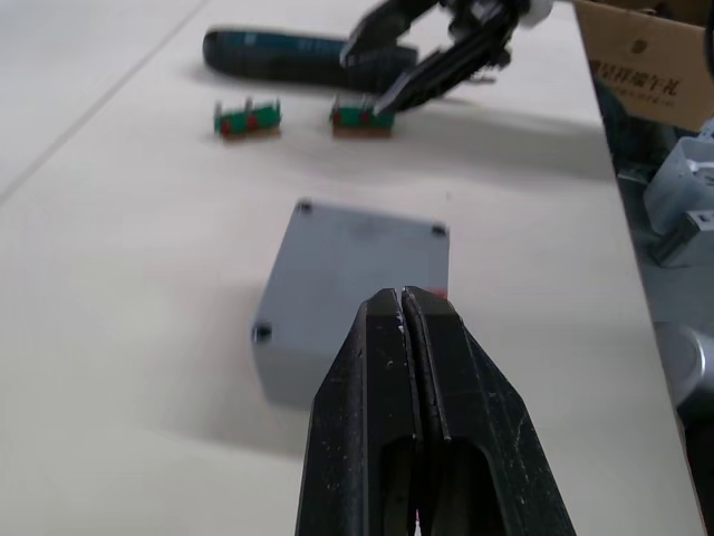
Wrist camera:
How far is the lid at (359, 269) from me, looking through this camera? 0.18 m
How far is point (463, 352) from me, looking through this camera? 0.07 m
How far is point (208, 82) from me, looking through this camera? 0.36 m
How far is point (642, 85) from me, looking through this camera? 1.11 m
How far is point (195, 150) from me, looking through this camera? 0.31 m
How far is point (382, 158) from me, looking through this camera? 0.31 m
